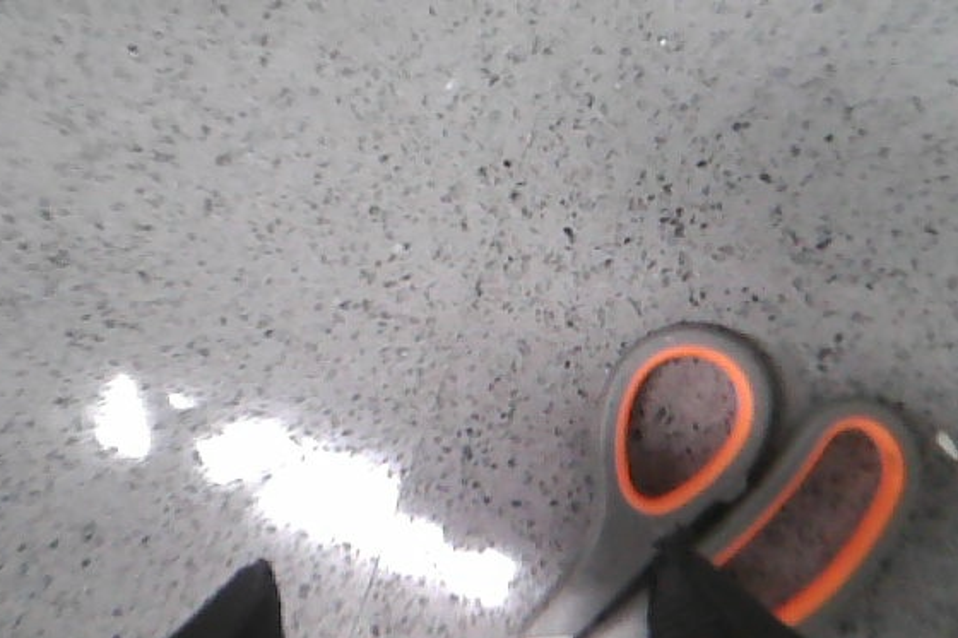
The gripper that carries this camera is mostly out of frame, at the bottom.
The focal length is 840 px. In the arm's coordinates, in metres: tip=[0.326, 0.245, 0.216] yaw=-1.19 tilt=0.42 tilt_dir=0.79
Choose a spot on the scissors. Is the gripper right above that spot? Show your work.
Scissors: at (587, 637)
Spot straight below the gripper: (543, 519)
Gap right in the image ≈ 0.011 m
Gap up in the image ≈ -0.029 m
Image right, in the arm's axes = (cos(yaw), sin(yaw)) = (cos(-1.19), sin(-1.19)) = (0.372, -0.928)
Image up, in the arm's axes = (-sin(yaw), cos(yaw)) = (0.928, 0.372)
Move = gap right × image right + gap up × image up = 0.011 × (0.372, -0.928) + (-0.029) × (0.928, 0.372) = (-0.023, -0.021) m
Target = tip + move = (0.326, 0.245) + (-0.023, -0.021) = (0.303, 0.224) m
Distance to move = √((-0.023)² + (-0.021)²) = 0.031 m
Lined up (within 0.02 m)? 0.031 ≥ 0.02, so no
